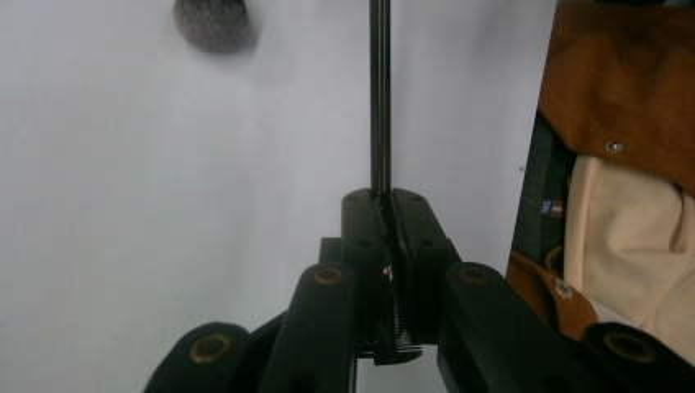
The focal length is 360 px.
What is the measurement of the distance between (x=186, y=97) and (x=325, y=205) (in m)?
0.088

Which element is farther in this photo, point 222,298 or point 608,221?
point 608,221

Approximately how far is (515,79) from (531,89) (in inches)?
0.43

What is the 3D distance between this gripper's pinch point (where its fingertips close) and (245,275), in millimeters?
81

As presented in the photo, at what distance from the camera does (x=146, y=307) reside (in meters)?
0.155

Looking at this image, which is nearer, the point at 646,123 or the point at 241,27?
the point at 241,27

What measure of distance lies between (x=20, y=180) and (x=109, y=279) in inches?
2.38

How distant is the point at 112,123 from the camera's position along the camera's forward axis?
0.169 metres

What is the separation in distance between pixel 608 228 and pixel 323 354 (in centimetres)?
24.7

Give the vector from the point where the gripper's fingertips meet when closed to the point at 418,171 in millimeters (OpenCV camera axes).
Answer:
(27, -21, 71)

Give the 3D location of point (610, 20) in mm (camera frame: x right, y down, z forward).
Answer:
(236, -159, 317)

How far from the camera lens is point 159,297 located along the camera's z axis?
0.514 ft

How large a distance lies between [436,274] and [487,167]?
12.9 cm

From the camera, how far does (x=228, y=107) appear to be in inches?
7.01

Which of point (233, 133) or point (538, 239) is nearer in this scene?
point (233, 133)

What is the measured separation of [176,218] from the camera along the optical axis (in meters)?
0.164

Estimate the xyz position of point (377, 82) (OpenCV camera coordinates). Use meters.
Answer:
(0.009, -0.034, 0.104)

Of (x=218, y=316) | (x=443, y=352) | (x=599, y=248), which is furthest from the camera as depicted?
(x=599, y=248)

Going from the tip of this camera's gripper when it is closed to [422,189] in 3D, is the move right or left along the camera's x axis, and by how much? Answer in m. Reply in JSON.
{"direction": "right", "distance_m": 0.028}

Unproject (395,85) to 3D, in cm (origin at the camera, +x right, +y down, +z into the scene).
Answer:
(2.6, -6.0, 19.2)

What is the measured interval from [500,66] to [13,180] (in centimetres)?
25.1

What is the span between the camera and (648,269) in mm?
213

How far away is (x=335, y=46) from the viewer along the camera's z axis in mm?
193

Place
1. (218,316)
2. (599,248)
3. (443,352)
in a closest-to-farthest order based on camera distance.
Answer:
(443,352), (218,316), (599,248)

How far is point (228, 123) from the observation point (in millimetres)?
176

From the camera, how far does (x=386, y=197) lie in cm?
11.4

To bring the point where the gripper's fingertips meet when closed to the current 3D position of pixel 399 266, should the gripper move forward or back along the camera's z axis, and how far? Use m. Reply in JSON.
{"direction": "back", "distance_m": 0.027}
